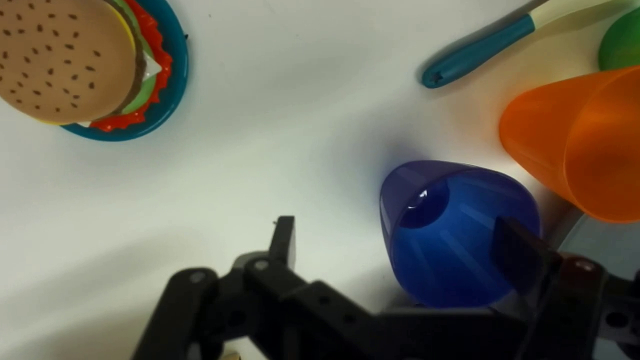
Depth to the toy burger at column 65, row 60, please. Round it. approximately 15 centimeters
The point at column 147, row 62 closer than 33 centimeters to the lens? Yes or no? yes
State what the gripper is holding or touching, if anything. The blue cup is between the gripper's fingers, but it isn't clear whether they are touching it.
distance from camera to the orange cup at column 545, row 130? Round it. approximately 19 centimeters
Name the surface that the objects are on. A plain white surface
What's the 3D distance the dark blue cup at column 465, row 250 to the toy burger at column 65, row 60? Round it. approximately 23 centimeters
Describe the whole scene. A toy burger on a teal plate sits at the upper left, with a teal-handled utensil, an orange cup and part of a green object toward the upper right. A dark blue cup lies on its side near the black gripper, which reaches in from the bottom of the view.
